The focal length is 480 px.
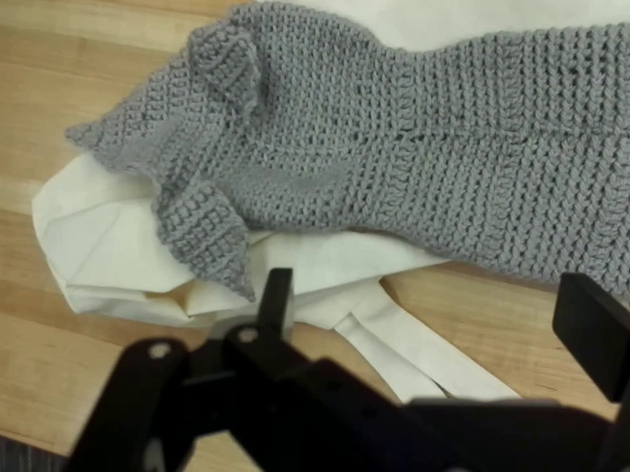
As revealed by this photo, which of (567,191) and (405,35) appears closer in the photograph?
(567,191)

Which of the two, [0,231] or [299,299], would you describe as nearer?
[299,299]

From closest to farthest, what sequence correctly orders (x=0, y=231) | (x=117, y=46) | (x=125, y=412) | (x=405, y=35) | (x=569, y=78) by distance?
1. (x=125, y=412)
2. (x=569, y=78)
3. (x=405, y=35)
4. (x=117, y=46)
5. (x=0, y=231)

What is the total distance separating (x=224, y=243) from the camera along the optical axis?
0.27 metres

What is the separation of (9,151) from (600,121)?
0.39 metres

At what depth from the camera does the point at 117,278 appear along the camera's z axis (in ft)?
0.97

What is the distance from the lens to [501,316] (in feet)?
0.97

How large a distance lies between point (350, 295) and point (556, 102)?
16.3cm

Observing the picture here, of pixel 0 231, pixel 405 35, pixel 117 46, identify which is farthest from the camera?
pixel 0 231

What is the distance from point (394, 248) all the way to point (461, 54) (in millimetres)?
118

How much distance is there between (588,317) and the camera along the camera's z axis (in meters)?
0.14

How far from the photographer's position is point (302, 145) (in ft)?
0.98

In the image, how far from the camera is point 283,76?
0.30 meters

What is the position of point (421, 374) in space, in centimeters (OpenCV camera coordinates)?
(6.9, 9.0, 30.7)

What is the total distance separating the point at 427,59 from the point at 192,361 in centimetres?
23.5

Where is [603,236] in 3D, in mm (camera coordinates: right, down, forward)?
(158, 0, 255)

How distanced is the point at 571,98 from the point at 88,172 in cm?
30.1

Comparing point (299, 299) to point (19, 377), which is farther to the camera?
point (19, 377)

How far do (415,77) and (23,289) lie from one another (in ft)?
1.06

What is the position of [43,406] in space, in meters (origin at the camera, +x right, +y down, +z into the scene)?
(-0.207, 0.131, 0.382)

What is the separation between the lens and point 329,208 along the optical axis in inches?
11.14

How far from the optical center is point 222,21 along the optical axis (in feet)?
0.98

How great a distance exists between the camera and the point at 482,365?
30.0cm
